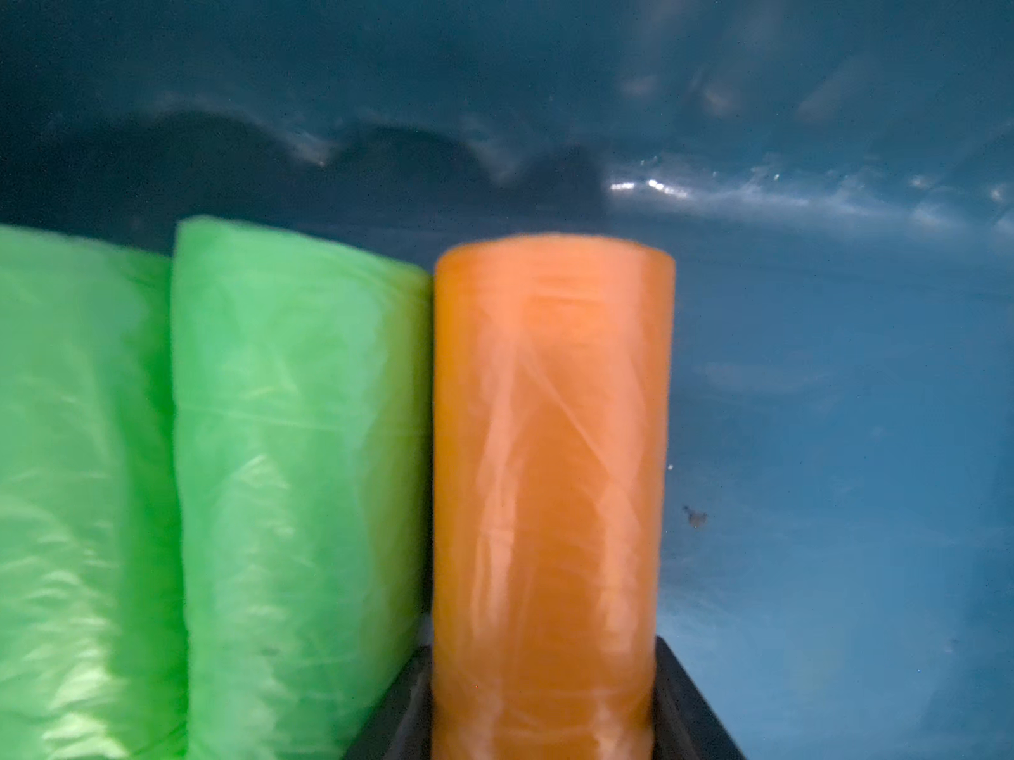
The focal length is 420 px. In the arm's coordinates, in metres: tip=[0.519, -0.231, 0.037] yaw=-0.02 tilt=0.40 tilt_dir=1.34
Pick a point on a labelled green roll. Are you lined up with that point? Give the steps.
Labelled green roll: at (55, 515)
Where the gripper would land: (526, 612)
Gap right in the image ≈ -0.076 m
Gap up in the image ≈ 0.037 m
Image right, in the arm's axes = (cos(yaw), sin(yaw)) = (cos(-0.02), sin(-0.02)) = (1.000, -0.020)
Image up, in the arm's axes = (-sin(yaw), cos(yaw)) = (0.020, 1.000)
Move = gap right × image right + gap up × image up = -0.076 × (1.000, -0.020) + 0.037 × (0.020, 1.000) = (-0.075, 0.039) m
Target = tip + move = (0.519, -0.231) + (-0.075, 0.039) = (0.444, -0.192) m
Length of the move = √((-0.075)² + 0.039²) = 0.085 m
Lined up (within 0.02 m)? 0.085 ≥ 0.02, so no
